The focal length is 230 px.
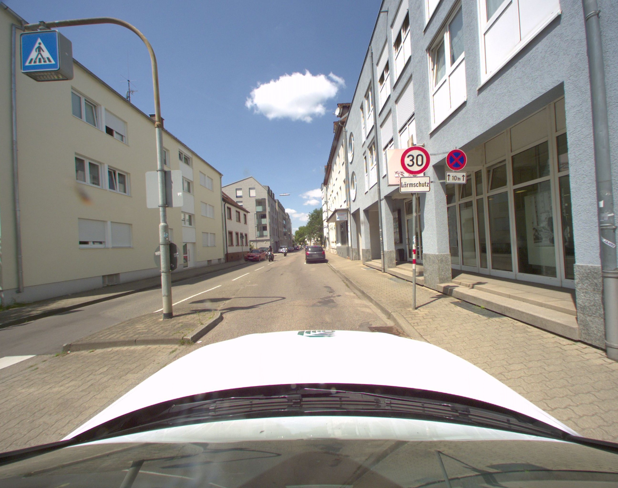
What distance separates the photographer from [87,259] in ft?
32.9

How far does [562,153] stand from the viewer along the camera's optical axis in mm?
3039

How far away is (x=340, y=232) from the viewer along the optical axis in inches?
966

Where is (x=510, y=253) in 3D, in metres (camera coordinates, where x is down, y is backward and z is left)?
(0.26, -5.73, -4.89)

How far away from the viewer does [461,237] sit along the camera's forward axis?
8.25 metres

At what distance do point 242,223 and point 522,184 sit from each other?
102 feet

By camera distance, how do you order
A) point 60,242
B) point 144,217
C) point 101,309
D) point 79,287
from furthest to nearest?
point 144,217 > point 79,287 > point 60,242 > point 101,309

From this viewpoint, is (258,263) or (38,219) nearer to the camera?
(38,219)

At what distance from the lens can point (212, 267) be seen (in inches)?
787

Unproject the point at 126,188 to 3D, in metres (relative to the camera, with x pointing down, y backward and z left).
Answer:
(-2.94, -12.62, 10.18)

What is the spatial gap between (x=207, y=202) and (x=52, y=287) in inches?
567

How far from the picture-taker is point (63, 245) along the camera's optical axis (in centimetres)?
911

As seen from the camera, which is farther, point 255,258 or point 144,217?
point 255,258

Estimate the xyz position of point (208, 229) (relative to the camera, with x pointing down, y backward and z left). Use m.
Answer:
(-1.27, -21.90, 9.96)

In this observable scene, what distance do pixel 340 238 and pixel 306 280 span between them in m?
14.7

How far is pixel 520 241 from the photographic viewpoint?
212 inches

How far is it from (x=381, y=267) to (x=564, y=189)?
782 centimetres

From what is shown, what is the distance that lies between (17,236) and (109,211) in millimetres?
3790

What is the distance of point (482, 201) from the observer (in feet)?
21.4

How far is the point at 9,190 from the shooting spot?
7562 mm

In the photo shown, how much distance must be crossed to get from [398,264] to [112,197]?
14.3 metres

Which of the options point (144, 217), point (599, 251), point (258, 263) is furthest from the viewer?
point (258, 263)

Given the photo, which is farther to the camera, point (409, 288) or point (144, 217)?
point (144, 217)
